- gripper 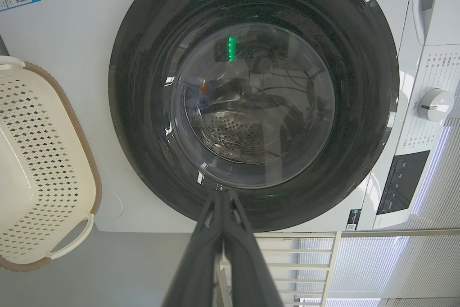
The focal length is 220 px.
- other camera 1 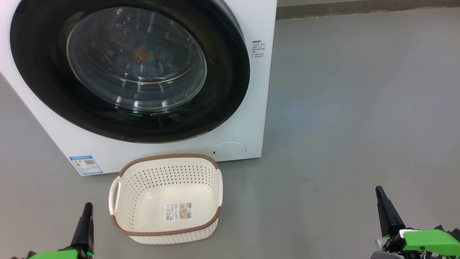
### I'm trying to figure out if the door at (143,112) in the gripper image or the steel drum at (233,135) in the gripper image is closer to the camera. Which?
the door

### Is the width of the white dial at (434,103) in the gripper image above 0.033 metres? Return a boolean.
true

